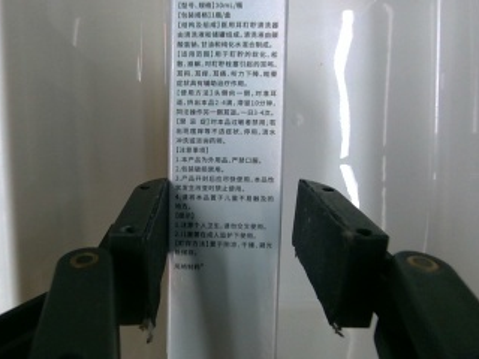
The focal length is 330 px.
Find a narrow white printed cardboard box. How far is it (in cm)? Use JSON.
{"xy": [228, 36], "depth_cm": 8.9}
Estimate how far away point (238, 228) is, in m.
0.090
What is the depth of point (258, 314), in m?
0.090
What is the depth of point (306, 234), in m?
0.091
